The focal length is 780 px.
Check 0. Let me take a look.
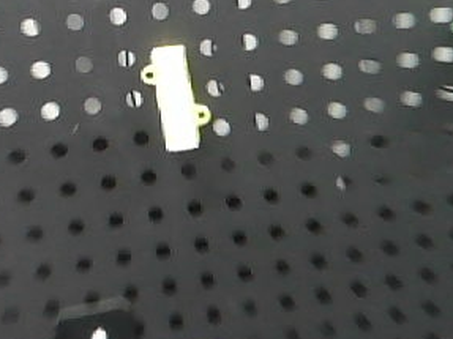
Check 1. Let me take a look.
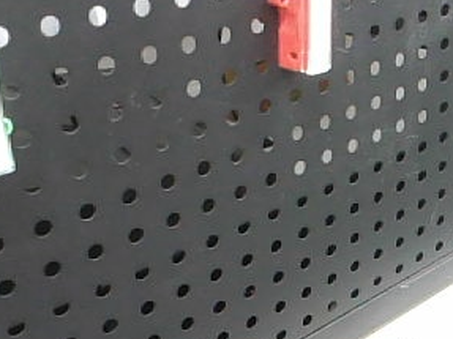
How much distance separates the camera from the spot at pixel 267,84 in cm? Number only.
30.3

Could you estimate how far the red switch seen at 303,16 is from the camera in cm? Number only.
28.6

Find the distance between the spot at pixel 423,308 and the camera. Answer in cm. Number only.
40.8

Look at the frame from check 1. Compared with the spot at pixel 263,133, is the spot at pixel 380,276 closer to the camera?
no

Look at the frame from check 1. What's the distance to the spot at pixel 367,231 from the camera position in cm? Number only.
36.3

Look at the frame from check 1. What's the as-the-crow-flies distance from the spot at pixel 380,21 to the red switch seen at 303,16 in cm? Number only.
5.9

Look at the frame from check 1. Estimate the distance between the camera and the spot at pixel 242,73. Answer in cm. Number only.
29.4

